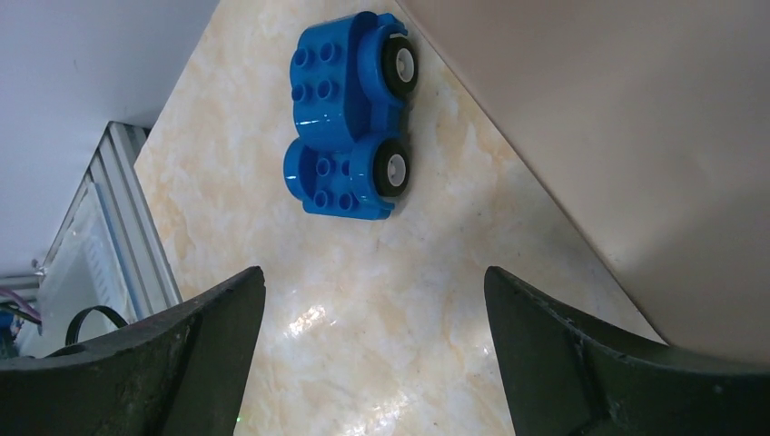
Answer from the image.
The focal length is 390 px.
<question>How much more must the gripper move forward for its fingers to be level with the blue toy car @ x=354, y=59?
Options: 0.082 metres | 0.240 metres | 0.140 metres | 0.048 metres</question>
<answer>0.082 metres</answer>
